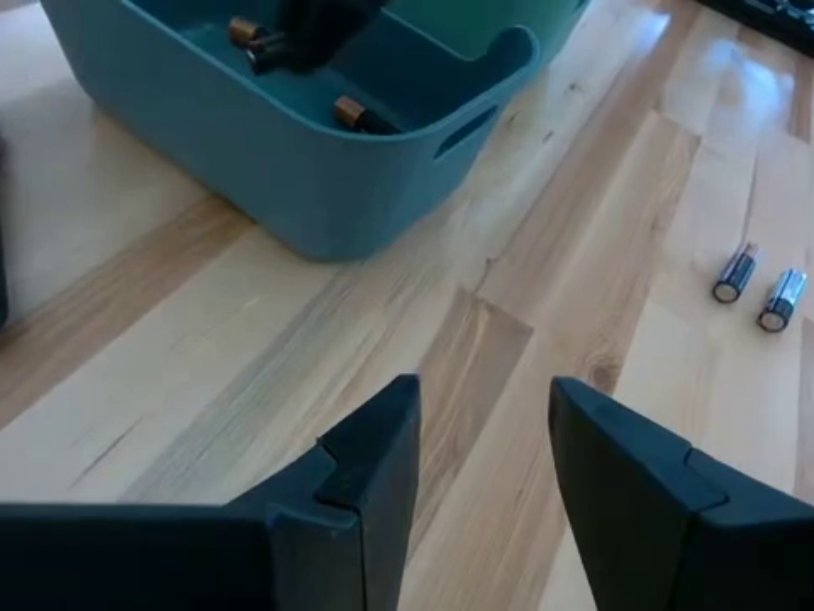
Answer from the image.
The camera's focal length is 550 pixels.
**Question:** How much must you move, and which ways, to put your fingers on the copper-ended battery located at (355,116)?
**Answer:** 6 centimetres left, 5 centimetres up and 22 centimetres forward in the gripper frame.

**Question:** Along the approach axis only, how far from the fingertips to the silvery-grey battery located at (774,319)?
**Answer:** Approximately 17 centimetres.

**Question:** I need to line up with the silvery-grey battery located at (774,319). How far sideways?
**Answer:** Around 17 centimetres right.

